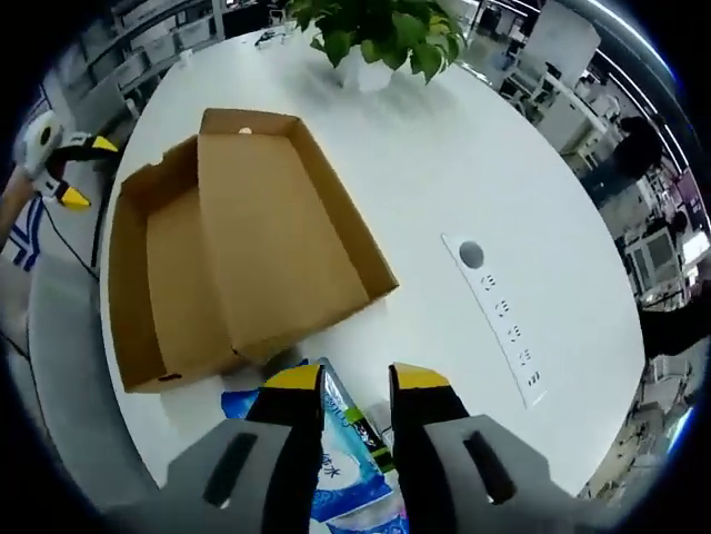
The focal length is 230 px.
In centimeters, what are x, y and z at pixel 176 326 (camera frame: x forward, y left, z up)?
(22.5, 23.0, -8.1)

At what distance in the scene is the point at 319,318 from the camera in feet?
0.675

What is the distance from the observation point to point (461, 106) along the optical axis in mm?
461

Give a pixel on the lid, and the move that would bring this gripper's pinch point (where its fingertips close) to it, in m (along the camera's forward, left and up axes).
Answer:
(272, 234), offset (0.099, 0.097, 0.085)

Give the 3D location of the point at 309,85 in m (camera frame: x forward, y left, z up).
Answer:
(0.437, 0.114, 0.429)

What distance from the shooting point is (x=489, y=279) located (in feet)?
0.940

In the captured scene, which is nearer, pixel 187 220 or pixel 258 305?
pixel 258 305

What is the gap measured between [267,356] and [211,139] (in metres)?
0.285

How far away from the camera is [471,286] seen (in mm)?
281

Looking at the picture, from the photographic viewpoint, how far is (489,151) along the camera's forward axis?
0.396m

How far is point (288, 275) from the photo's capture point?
21.4 cm

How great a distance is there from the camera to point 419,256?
29.0 centimetres

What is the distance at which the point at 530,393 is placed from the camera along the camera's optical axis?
22.8 centimetres

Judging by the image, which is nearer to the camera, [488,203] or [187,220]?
[187,220]

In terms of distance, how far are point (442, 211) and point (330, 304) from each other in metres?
0.213

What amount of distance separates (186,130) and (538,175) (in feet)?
2.696

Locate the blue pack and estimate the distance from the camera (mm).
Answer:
(339, 456), 167 mm

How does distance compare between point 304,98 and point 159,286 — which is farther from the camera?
point 304,98

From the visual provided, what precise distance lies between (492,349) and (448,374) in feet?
0.236
